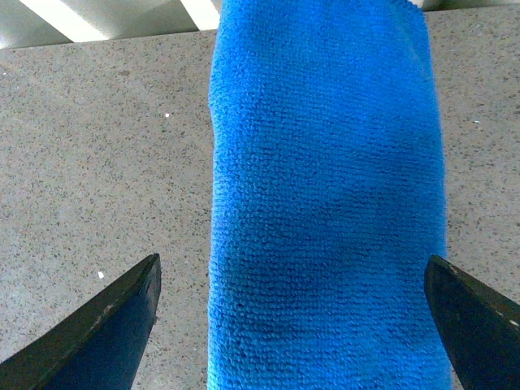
[request] does the gripper need to shift right to line up with the towel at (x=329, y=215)
Reply YES or NO.
[reply] YES
[request] From the camera, how far is the towel?
[reply] roughly 12.0 cm
